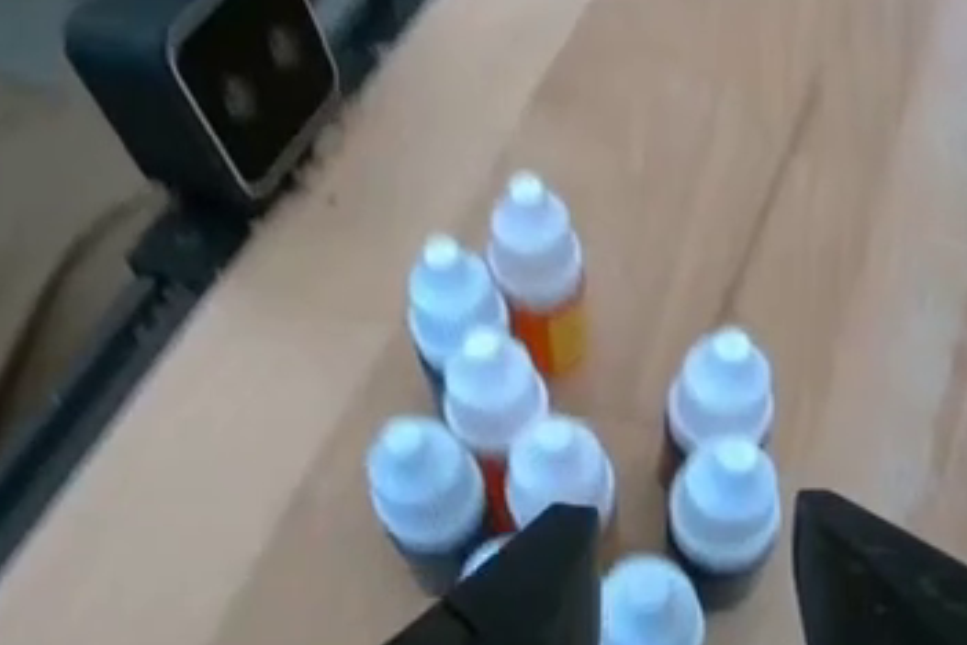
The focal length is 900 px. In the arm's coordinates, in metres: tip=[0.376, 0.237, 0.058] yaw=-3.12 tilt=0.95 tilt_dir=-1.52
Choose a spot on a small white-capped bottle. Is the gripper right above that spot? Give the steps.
Small white-capped bottle: at (654, 618)
Where the gripper would land: (692, 581)
Error right in the picture: about -0.005 m
Error up in the picture: about -0.005 m
Picture right, in the arm's axes = (cos(yaw), sin(yaw)) = (cos(-3.12), sin(-3.12)) = (-1.000, -0.022)
Picture up, in the arm's axes = (-sin(yaw), cos(yaw)) = (0.022, -1.000)
Move = error right * picture right + error up * picture up = -0.005 * (-1.000, -0.022) + (-0.005) * (0.022, -1.000) = (0.005, 0.005) m
Target = tip + move = (0.376, 0.237) + (0.005, 0.005) = (0.381, 0.242) m
Distance to move = sqrt(0.005^2 + 0.005^2) = 0.007 m
Lined up (within 0.02 m)? 0.007 < 0.02, so yes
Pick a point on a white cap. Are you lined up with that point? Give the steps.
White cap: at (428, 489)
Where the gripper would land: (692, 581)
Error right in the picture: about -0.040 m
Error up in the picture: about 0.015 m
Picture right, in the arm's axes = (cos(yaw), sin(yaw)) = (cos(-3.12), sin(-3.12)) = (-1.000, -0.022)
Picture up, in the arm's axes = (-sin(yaw), cos(yaw)) = (0.022, -1.000)
Move = error right * picture right + error up * picture up = -0.040 * (-1.000, -0.022) + 0.015 * (0.022, -1.000) = (0.040, -0.014) m
Target = tip + move = (0.376, 0.237) + (0.040, -0.014) = (0.416, 0.223) m
Distance to move = sqrt(0.040^2 + (-0.014)^2) = 0.042 m
Lined up (within 0.02 m)? 0.042 >= 0.02, so no
